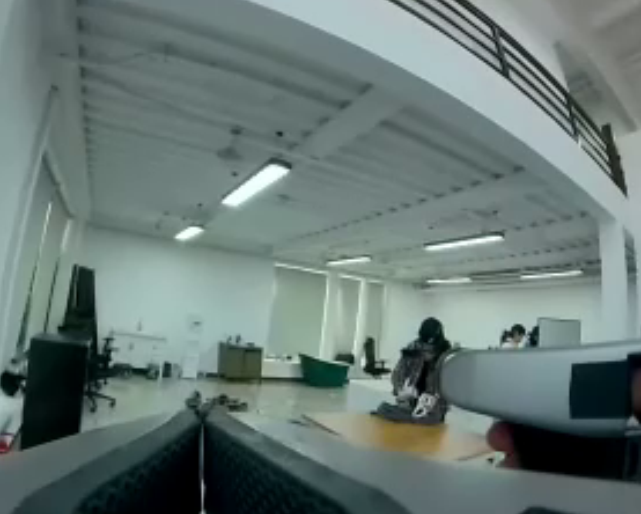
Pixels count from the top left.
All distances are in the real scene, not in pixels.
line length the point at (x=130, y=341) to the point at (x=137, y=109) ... 4.52 meters.
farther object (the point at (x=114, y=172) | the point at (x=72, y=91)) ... The point at (x=114, y=172).
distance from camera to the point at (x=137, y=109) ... 2.38 meters.
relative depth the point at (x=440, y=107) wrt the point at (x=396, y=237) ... -3.68 meters.
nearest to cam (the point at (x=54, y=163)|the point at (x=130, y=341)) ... The point at (x=54, y=163).
